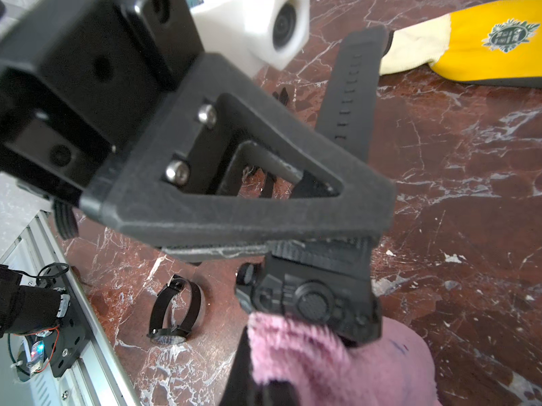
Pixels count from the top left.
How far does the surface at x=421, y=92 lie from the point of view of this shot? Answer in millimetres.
304 millimetres.

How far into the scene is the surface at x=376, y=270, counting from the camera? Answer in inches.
9.4 inches.

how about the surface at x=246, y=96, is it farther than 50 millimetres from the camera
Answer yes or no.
Yes.

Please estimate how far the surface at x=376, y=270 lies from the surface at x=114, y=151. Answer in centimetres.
24.3 centimetres.

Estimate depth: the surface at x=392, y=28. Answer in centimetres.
36.8 centimetres.

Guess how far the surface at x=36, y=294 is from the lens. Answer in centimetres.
32.2 centimetres.

